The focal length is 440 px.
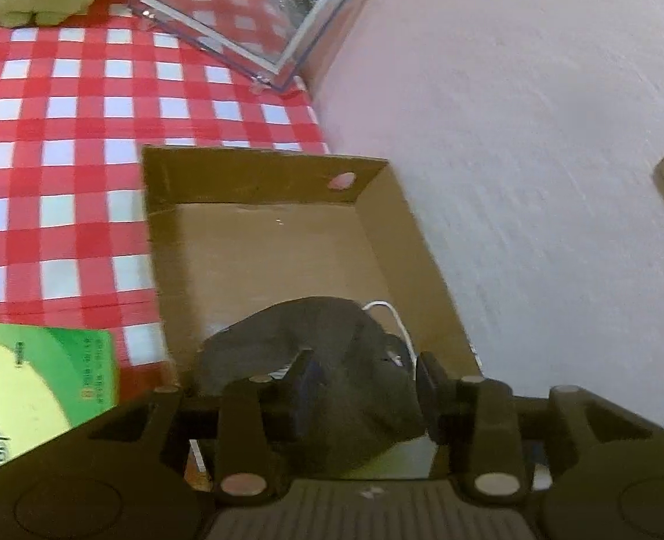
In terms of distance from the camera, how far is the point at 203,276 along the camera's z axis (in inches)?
12.11

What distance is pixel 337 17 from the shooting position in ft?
1.45

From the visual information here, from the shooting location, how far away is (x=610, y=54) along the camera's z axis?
207 millimetres

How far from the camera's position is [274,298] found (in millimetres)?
328

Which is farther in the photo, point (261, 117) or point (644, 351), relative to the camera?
point (261, 117)

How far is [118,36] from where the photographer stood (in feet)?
1.22

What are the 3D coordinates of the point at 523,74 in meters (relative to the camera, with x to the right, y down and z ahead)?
(0.134, -0.140, 0.264)

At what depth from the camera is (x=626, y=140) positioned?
209 mm

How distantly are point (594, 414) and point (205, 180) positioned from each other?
29.4 cm

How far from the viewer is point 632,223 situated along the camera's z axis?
211 millimetres

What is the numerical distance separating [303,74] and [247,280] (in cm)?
30.8

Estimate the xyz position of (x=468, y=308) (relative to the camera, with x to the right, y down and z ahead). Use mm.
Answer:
(105, 30, 323)

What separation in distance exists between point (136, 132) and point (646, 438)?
39.1cm

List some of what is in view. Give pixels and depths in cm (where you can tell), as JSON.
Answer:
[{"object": "dark cloth", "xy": [323, 346]}, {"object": "cardboard box", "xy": [265, 173], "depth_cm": 32.9}]

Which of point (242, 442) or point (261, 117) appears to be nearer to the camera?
point (242, 442)

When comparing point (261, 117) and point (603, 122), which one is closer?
point (603, 122)

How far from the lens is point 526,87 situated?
264 mm

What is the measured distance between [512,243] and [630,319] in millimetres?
101
